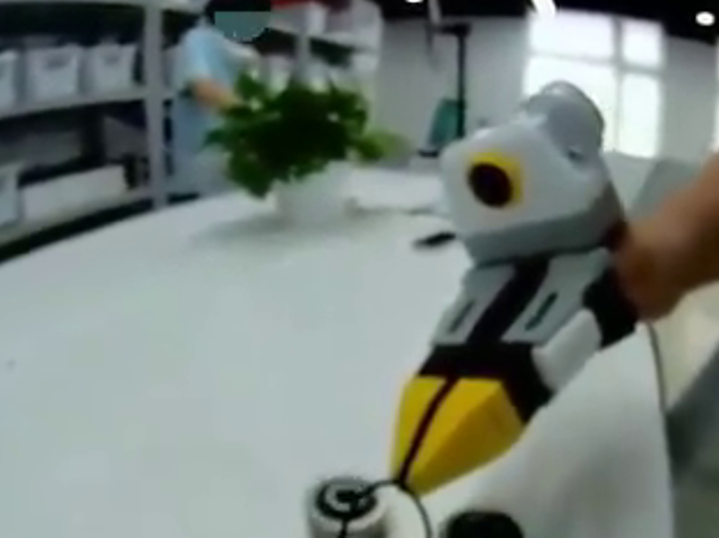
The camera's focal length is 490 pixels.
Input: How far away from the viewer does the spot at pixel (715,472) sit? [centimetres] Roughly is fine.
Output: Its depth is about 24 cm.
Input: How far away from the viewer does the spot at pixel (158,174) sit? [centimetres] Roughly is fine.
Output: Its depth is about 240 cm.
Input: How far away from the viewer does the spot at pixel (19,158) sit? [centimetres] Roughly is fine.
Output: Its depth is about 218 cm.
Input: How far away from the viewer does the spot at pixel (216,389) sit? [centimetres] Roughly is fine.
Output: Its depth is about 36 cm.
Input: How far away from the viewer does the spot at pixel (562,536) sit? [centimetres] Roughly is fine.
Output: Its depth is about 21 cm.
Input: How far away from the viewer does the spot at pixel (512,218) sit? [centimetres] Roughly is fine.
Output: Its depth is about 22 cm.
